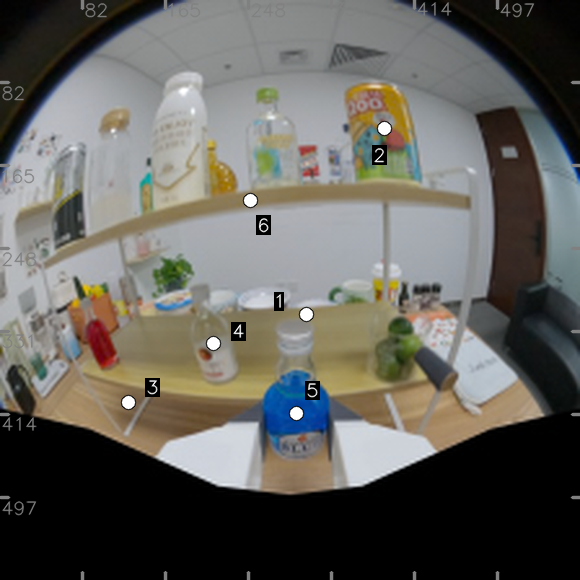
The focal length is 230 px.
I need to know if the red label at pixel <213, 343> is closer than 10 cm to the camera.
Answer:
No.
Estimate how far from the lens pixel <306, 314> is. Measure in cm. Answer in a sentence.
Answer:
Measured from the camera, pixel <306, 314> is 34.4 cm away.
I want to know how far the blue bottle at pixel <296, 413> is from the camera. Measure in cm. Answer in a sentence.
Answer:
From where the picture was taken, the blue bottle at pixel <296, 413> is about 9.6 cm away.
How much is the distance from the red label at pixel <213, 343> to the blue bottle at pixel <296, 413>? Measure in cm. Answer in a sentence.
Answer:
A straight line from the red label at pixel <213, 343> to the blue bottle at pixel <296, 413> would be 11.9 cm long.
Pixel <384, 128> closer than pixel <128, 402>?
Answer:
Yes.
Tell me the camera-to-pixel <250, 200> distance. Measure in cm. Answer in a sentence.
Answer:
The depth of pixel <250, 200> is 13.1 cm.
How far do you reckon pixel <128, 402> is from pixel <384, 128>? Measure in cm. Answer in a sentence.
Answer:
The estimated distance from pixel <384, 128> to pixel <128, 402> is 59.3 cm.
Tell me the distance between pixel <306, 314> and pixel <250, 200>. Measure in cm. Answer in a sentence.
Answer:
As the crow flies, pixel <306, 314> to pixel <250, 200> is 23.8 cm.
